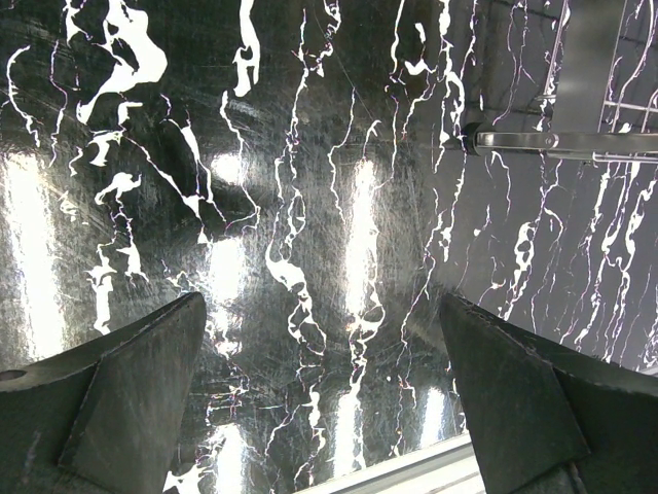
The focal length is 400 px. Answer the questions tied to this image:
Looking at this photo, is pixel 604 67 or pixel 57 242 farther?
pixel 604 67

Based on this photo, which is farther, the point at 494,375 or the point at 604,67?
the point at 604,67

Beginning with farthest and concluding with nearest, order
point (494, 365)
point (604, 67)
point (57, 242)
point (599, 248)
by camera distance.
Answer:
1. point (599, 248)
2. point (604, 67)
3. point (57, 242)
4. point (494, 365)

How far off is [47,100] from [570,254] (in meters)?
0.413

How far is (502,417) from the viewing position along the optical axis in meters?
0.098

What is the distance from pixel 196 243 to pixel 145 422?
130 millimetres

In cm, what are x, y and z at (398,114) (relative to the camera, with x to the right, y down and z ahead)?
(4.3, -8.6, 25.4)

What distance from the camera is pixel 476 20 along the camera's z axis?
261 mm

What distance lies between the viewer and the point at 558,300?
1.277ft

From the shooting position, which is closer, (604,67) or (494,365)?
(494,365)

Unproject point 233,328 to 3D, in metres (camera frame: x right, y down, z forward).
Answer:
(-0.058, 0.047, 0.241)

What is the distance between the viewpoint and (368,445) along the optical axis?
322 mm

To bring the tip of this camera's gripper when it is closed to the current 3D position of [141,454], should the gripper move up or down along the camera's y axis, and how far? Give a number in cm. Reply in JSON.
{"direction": "down", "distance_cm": 3.0}

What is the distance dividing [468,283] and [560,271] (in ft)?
0.396

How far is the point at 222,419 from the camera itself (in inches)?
10.00

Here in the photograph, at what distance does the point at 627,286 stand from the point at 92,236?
51.8 centimetres

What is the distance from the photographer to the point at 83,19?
0.171m

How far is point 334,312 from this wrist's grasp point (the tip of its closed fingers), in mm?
125

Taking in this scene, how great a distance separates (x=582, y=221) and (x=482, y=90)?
18.2 cm

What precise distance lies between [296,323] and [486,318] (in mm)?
162

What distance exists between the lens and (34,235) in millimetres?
183

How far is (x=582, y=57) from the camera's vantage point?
0.739ft

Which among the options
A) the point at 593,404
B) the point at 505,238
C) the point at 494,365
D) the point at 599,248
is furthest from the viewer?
the point at 599,248

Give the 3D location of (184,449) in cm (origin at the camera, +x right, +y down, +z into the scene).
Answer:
(-9.1, 12.3, 24.8)

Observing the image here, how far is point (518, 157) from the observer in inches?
12.31

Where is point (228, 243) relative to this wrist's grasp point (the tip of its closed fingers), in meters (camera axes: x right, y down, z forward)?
(-0.055, -0.024, 0.077)

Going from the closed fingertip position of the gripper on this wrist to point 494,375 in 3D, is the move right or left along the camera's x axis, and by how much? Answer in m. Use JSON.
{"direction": "right", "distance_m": 0.044}
